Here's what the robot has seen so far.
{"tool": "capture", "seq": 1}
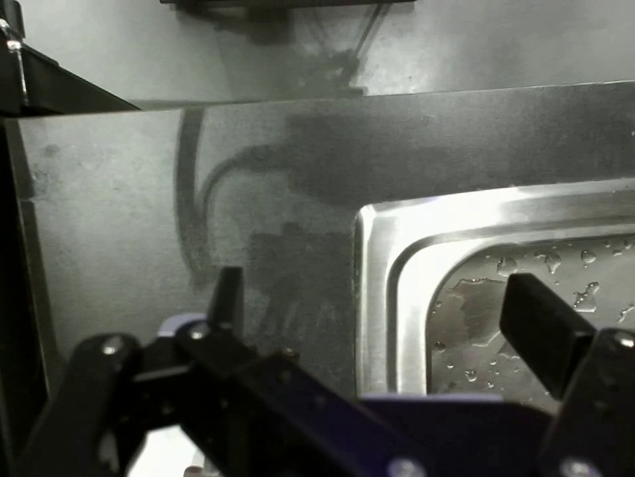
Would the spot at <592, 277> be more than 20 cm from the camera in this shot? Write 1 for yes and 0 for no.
1
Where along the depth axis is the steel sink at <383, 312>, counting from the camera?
28.4 cm.
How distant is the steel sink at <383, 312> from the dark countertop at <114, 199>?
16.3 cm.
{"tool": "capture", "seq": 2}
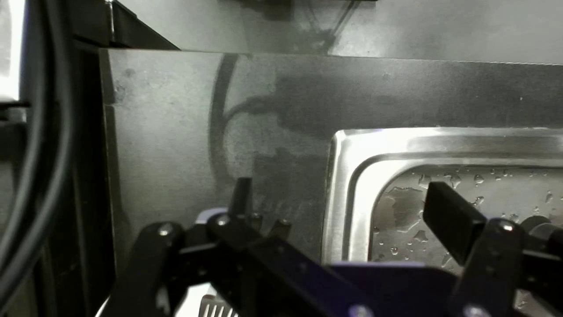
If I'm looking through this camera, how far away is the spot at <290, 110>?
26.5 cm.
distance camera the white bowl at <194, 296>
25.9 cm.
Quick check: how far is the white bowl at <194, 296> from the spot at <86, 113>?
16.2 cm.
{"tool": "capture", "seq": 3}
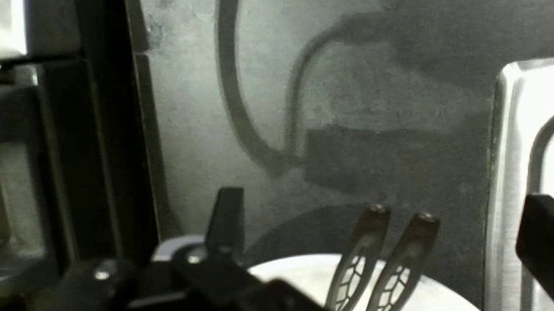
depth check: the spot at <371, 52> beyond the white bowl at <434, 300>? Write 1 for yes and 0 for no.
1
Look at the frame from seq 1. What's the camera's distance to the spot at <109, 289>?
26.2 cm.
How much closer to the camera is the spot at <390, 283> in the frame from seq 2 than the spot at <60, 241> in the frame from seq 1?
16.6 cm.
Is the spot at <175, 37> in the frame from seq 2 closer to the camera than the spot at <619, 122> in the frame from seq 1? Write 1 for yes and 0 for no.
0
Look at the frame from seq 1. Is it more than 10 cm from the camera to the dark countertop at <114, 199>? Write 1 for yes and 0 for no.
1
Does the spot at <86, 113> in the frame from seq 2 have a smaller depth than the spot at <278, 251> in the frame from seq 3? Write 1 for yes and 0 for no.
1
